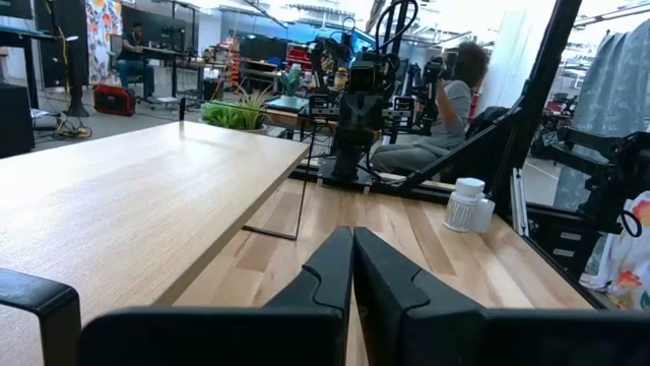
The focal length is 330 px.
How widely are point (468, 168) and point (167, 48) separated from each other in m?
5.228

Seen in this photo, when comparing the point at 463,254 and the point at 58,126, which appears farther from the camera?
the point at 58,126

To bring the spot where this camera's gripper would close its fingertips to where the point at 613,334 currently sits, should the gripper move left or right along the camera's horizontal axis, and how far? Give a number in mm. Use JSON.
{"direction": "right", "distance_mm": 21}

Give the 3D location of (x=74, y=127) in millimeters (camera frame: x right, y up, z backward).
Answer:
(-2696, 626, -3469)

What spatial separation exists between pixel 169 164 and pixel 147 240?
143 millimetres

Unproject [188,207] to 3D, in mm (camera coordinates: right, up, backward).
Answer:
(-108, -17, -255)

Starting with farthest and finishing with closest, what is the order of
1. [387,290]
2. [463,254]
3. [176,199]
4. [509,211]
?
[509,211]
[463,254]
[176,199]
[387,290]

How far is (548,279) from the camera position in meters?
0.513

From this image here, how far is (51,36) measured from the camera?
3.389 m

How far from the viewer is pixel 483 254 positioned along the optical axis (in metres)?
0.559

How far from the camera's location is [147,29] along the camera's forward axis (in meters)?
4.689

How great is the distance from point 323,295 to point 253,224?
491 millimetres

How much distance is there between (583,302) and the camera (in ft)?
1.520

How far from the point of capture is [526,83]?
685 millimetres

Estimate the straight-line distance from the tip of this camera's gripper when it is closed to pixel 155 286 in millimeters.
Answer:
122

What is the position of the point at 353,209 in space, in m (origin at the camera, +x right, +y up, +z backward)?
(0.053, -0.047, -0.662)

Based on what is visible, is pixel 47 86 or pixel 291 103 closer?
pixel 291 103

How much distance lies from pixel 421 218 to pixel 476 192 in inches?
4.59

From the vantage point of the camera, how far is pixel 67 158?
0.306 metres

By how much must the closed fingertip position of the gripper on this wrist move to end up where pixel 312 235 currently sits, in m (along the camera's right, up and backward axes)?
(-0.034, -0.060, -0.422)

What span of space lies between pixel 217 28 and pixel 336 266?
5.446 m

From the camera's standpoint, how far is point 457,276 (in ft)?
1.577

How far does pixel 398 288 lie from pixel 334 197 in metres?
0.643

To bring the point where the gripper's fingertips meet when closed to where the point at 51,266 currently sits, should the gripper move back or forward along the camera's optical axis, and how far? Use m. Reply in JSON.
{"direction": "forward", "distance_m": 0.063}

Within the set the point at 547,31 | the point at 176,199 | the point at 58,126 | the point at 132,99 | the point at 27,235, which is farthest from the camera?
the point at 132,99

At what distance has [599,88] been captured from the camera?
2.961m

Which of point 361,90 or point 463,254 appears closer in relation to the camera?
point 463,254
